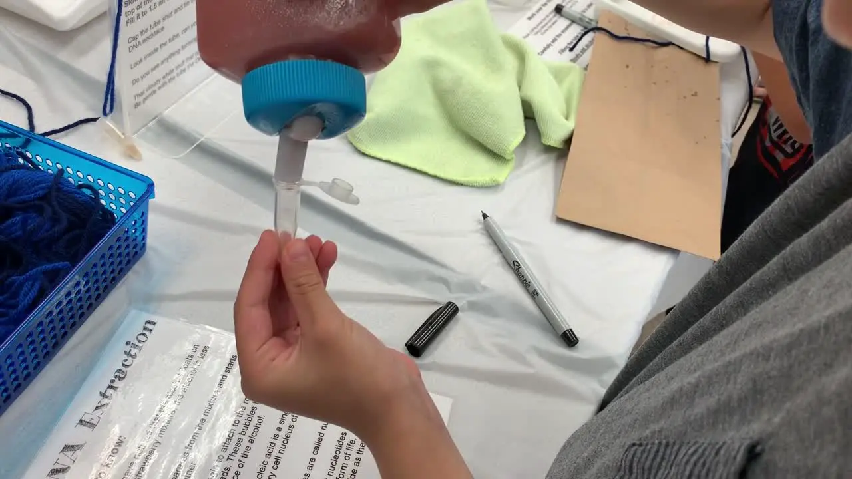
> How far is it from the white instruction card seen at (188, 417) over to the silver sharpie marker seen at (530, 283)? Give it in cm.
I'd say 25.0 centimeters.
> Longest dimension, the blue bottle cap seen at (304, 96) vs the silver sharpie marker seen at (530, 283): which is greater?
I'd go with the silver sharpie marker.
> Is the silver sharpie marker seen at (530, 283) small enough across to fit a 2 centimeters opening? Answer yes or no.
Yes.
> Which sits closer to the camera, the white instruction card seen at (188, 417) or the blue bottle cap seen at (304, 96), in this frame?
the blue bottle cap
